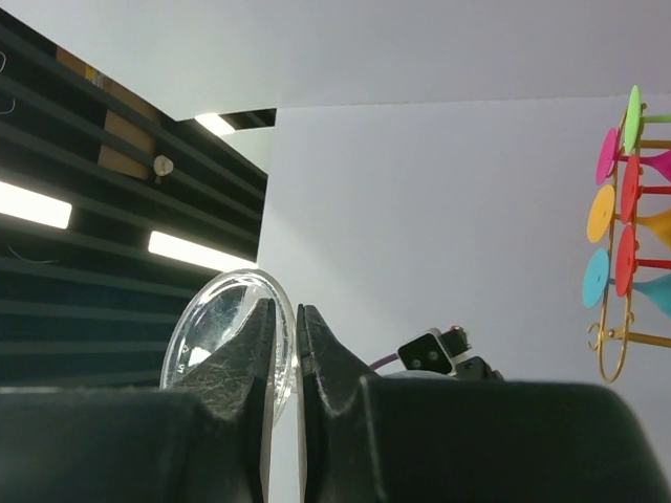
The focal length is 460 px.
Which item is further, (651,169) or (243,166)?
(243,166)

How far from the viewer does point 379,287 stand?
86.1 cm

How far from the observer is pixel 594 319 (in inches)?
29.48

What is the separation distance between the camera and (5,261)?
1513mm

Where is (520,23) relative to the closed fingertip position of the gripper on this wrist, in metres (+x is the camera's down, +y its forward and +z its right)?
(-0.329, 0.490, 0.267)

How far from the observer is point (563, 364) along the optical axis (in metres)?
0.750

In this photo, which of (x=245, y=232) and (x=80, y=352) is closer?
(x=80, y=352)

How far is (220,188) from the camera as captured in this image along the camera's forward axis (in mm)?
2541

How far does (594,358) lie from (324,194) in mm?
543

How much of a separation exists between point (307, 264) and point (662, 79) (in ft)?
2.135

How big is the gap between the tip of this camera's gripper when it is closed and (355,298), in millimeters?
728

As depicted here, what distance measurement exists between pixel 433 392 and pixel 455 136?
883 millimetres

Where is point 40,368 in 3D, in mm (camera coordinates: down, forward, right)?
(462, 1689, -1164)

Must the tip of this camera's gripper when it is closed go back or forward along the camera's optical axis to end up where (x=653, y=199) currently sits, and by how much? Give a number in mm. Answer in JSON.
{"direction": "forward", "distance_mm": 425}

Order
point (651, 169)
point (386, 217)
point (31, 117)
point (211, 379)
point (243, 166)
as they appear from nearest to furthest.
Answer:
point (211, 379) → point (651, 169) → point (386, 217) → point (31, 117) → point (243, 166)

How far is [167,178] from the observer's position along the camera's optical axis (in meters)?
2.164

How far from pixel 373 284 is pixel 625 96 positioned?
522 millimetres

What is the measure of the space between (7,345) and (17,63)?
1.013 meters

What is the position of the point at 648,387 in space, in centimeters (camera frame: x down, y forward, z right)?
(20.2, 71.4, 46.4)

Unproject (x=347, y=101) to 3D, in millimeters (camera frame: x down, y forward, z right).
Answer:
(-298, 906, 22)

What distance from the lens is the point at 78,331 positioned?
1.820 metres

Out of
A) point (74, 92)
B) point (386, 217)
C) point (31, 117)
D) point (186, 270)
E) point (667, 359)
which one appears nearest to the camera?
point (667, 359)

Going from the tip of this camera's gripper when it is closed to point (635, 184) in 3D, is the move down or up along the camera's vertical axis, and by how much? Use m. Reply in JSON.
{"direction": "up", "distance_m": 0.086}

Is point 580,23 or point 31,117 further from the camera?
point 31,117

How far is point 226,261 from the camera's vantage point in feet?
8.756

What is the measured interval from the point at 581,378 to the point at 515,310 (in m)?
0.138

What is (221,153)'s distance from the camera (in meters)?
2.522
